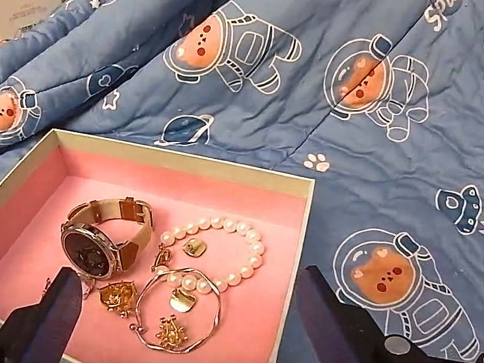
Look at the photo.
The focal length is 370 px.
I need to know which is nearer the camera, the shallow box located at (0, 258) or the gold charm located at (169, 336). The gold charm
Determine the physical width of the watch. 0.059 m
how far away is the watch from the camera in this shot 0.217 m
